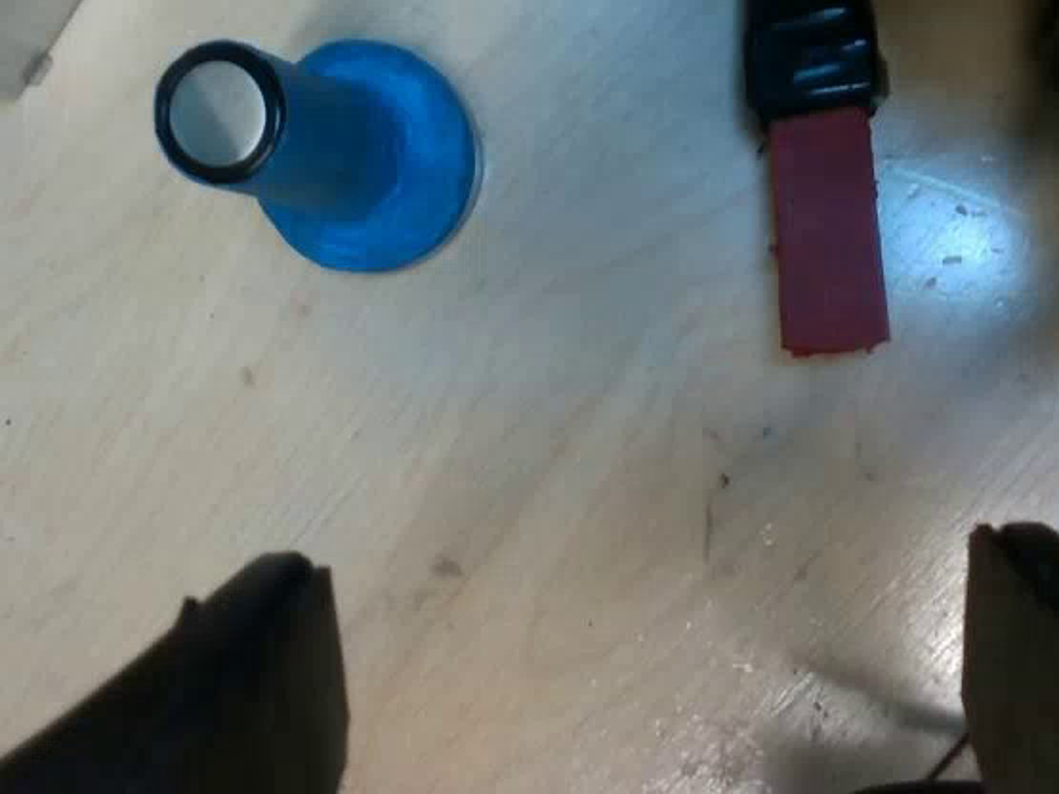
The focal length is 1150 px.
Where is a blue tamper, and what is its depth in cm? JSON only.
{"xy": [353, 146], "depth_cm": 22.6}
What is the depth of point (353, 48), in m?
0.254
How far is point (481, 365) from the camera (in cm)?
26.6
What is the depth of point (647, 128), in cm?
25.6
